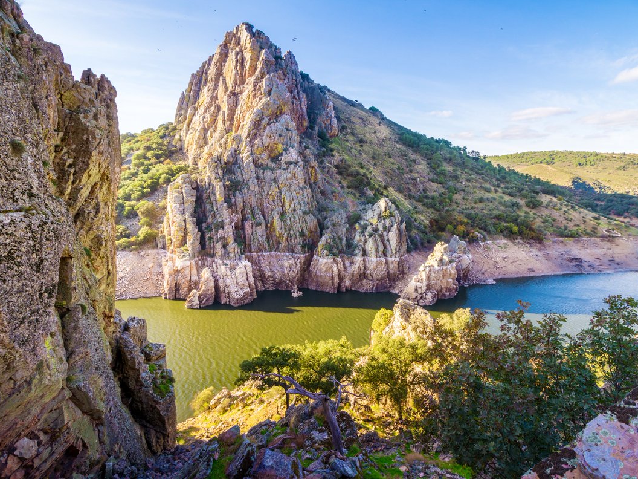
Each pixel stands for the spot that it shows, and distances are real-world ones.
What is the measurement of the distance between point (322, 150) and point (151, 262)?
43381 mm

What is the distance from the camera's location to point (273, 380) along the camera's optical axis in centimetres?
2022

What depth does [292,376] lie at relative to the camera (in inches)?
837

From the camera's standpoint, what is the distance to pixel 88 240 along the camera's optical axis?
41.6 ft

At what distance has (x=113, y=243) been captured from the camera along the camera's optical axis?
48.7 feet

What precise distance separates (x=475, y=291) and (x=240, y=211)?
42.0 metres

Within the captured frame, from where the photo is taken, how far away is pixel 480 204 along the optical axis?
256ft

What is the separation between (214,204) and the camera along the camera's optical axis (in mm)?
50889

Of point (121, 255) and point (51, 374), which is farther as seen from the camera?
point (121, 255)

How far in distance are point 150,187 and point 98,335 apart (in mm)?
61374

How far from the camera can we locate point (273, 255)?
51.9 m

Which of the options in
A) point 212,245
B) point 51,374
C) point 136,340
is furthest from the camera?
point 212,245

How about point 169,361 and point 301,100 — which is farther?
point 301,100

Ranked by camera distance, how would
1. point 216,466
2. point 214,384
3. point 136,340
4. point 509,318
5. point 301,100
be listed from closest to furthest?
1. point 509,318
2. point 216,466
3. point 136,340
4. point 214,384
5. point 301,100

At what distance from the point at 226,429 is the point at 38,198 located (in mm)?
17229

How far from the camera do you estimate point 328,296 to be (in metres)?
49.0

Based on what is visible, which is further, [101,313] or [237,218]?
[237,218]

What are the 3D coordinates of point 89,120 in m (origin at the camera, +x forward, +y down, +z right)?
(11.92, -4.55, -8.71)

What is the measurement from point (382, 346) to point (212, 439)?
431 inches

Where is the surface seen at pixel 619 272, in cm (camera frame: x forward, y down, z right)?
(6026, 671, 6166)

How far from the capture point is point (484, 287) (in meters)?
52.4

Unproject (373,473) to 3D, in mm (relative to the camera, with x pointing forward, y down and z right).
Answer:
(11673, 9012, 2103)

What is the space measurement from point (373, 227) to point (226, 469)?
4578 cm
